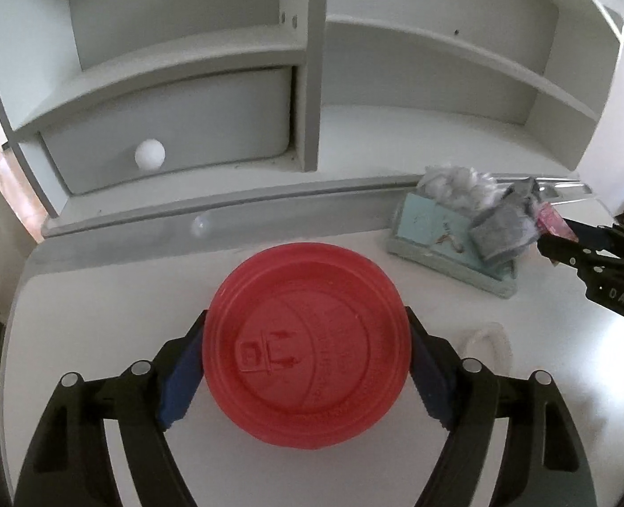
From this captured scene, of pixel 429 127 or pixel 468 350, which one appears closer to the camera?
pixel 468 350

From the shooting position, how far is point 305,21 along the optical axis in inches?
4.95

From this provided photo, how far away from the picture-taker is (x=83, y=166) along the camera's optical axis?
17.2 cm

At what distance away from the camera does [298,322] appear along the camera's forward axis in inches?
3.86

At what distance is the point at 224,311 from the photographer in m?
0.097

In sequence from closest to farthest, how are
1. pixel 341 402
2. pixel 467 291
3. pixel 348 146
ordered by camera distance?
pixel 341 402 → pixel 467 291 → pixel 348 146

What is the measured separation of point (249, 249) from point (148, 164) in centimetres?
10.8

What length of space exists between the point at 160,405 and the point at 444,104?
0.456 metres

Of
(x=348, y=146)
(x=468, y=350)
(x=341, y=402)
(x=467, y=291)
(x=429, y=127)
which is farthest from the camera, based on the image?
(x=429, y=127)

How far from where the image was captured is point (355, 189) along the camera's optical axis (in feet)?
0.707

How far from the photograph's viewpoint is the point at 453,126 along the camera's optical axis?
313 millimetres

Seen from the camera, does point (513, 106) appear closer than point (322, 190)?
No

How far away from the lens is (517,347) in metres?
0.138

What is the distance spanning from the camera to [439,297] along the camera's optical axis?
16.0 cm

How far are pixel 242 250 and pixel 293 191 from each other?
2.53 inches

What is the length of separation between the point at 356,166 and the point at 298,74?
98mm

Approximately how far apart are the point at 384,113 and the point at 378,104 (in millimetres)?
27

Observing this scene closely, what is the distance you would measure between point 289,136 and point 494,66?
20.1 cm

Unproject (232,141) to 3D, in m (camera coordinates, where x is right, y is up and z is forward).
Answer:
(-0.064, 0.091, 0.202)

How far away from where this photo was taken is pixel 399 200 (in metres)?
0.209

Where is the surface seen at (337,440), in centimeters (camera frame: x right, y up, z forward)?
(1.0, -6.8, 8.2)

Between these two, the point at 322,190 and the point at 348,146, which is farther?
the point at 348,146

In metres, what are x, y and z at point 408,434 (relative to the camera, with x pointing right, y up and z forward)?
(0.050, -0.093, 0.111)
